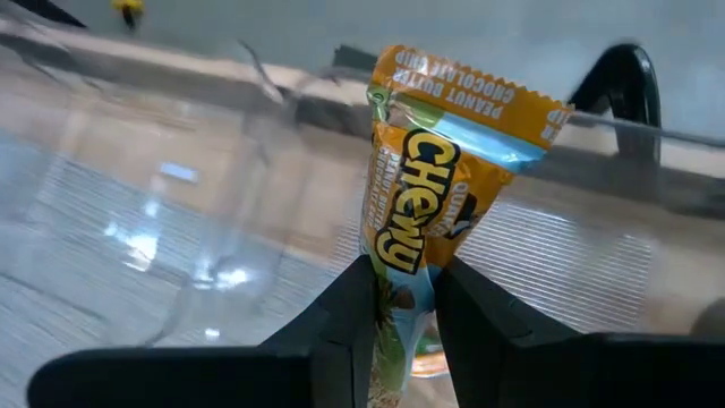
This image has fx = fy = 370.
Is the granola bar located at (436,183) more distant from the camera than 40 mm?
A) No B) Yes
B
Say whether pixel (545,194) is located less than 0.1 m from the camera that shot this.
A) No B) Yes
A
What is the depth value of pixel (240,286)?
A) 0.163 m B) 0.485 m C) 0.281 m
C
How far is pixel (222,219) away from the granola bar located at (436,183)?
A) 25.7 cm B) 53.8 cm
A
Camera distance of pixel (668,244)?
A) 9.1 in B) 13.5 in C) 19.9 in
A
